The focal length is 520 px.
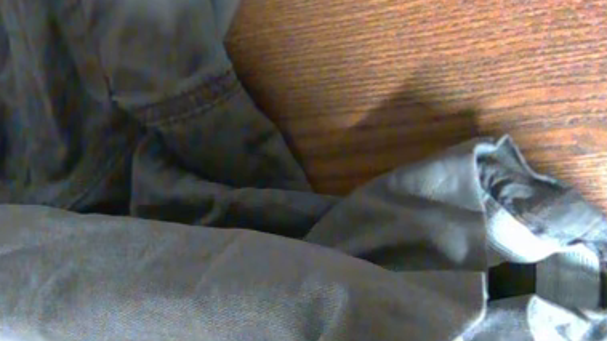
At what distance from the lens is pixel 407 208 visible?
0.201 metres

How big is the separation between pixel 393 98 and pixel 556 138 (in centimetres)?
6.6

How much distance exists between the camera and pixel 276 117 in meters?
0.239

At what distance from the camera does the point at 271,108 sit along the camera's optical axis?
0.785ft

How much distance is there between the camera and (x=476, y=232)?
194mm

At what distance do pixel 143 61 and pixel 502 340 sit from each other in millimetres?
195

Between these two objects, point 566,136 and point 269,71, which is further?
point 269,71

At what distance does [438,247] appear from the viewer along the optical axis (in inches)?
7.70

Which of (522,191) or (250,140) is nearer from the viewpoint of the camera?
(522,191)

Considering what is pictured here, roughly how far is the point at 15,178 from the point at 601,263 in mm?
280

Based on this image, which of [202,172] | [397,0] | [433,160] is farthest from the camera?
[202,172]

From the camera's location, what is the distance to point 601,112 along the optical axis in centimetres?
20.3

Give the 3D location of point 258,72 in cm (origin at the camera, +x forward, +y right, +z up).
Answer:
(23.9, -2.0, 4.4)

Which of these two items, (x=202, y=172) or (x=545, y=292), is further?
(x=202, y=172)

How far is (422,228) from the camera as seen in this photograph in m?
0.198

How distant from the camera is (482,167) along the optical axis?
0.201 meters

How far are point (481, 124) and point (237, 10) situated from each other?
118 mm

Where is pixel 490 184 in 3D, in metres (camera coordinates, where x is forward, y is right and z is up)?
(0.203, 0.073, -0.006)

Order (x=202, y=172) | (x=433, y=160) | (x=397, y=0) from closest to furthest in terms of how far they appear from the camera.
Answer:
1. (x=433, y=160)
2. (x=397, y=0)
3. (x=202, y=172)

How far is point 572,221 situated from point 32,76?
0.825 feet

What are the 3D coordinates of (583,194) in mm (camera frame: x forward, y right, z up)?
(206, 110, -10)

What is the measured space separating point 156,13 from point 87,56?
0.145ft

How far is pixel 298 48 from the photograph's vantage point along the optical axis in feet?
0.765
